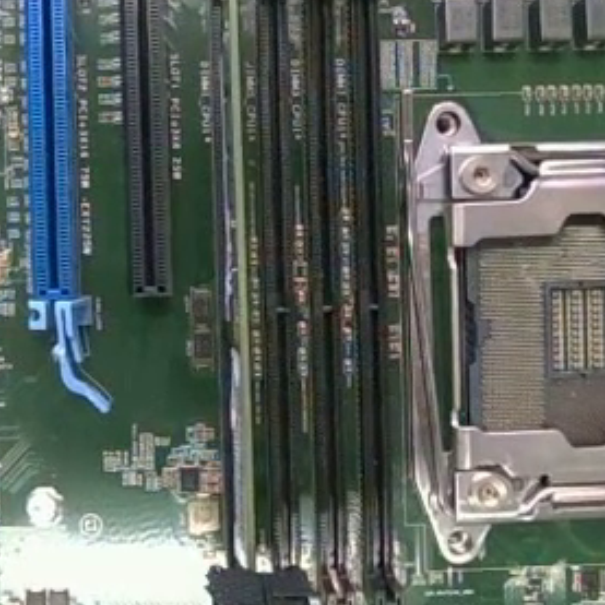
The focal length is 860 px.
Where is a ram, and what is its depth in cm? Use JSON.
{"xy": [228, 247], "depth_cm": 17.9}
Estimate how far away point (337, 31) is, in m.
0.191
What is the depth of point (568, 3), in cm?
19.0
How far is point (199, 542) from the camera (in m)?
0.194
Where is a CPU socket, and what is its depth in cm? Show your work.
Location: (586, 326)
Edge pixels: (581, 143), (598, 516)
Size in pixels = √((598 - 581)² + (516 - 143)²) = 373 px
Physical size ≈ 8.3 cm
Depth = focal length × physical size / size in pixels = 860 × 8.3 / 373 = 19.1 cm
